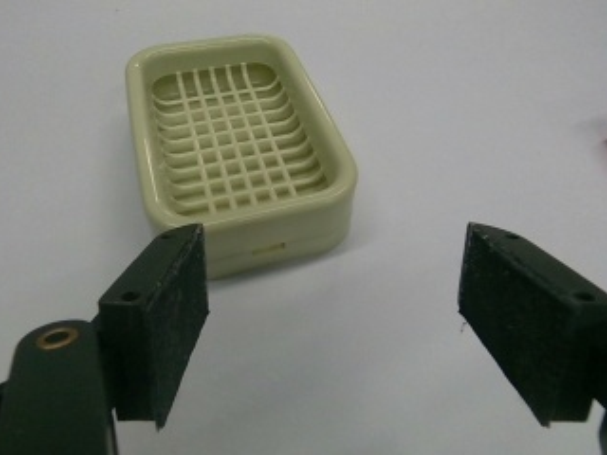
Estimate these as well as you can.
Input: More than 4cm wide: is that true of the pale green plastic soap dish at (x=247, y=163)?
A: No
B: Yes
Output: B
Input: please estimate depth for the pale green plastic soap dish at (x=247, y=163)
A: 11.7cm
B: 18.7cm
C: 30.0cm
D: 48.0cm
Output: B
